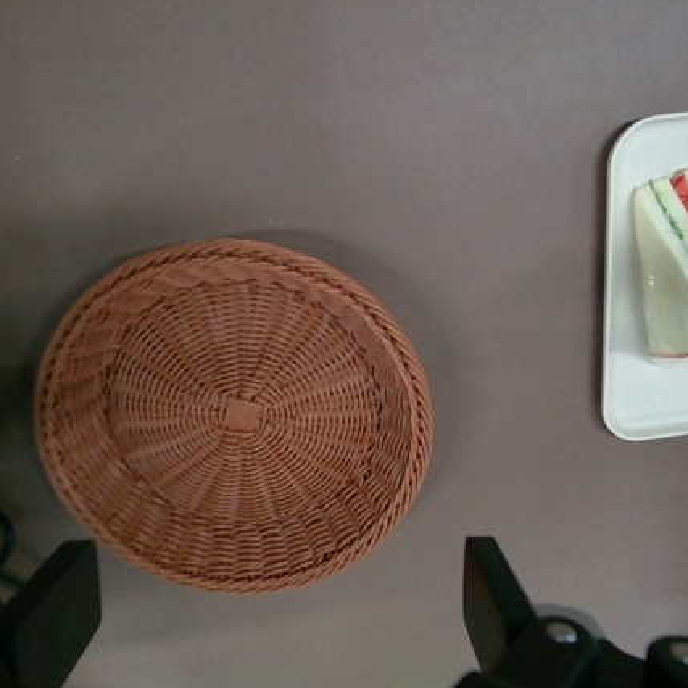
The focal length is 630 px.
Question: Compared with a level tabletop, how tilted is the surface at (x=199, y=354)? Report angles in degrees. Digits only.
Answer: 5

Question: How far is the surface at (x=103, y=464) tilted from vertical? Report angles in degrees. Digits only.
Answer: 33

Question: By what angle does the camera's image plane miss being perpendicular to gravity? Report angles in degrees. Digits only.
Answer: 21

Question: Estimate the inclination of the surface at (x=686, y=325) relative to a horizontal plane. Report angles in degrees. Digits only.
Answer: 82

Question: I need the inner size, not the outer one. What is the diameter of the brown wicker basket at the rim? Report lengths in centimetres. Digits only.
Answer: 27

